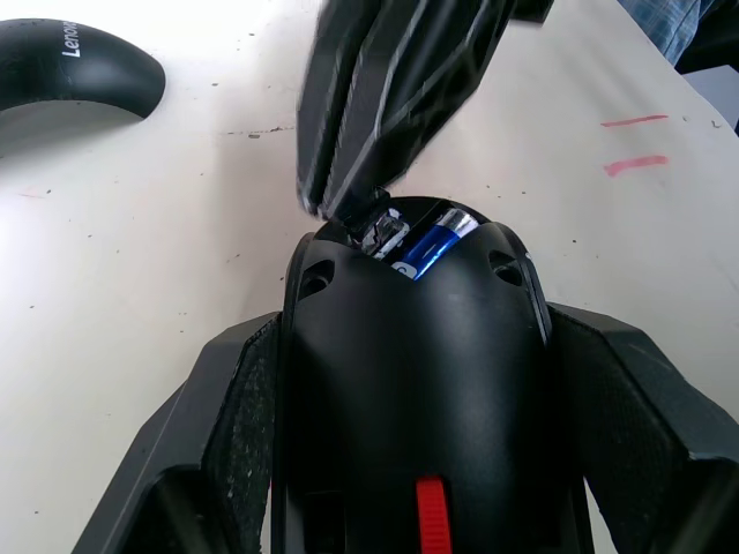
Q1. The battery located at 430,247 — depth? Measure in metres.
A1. 0.093 metres

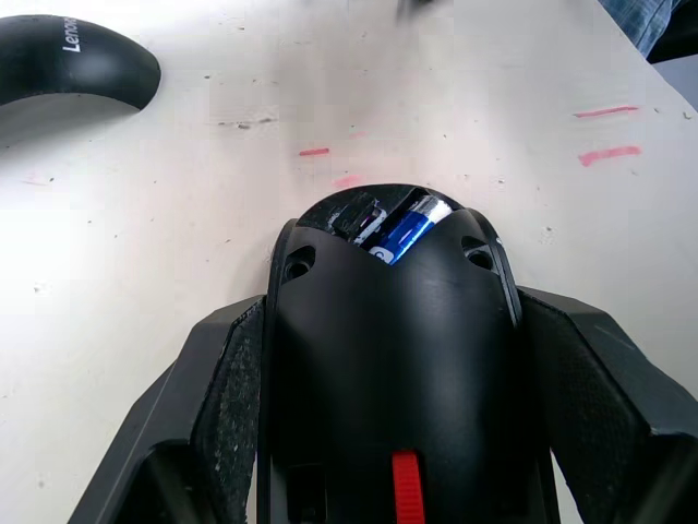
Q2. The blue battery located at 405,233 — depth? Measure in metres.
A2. 0.100 metres

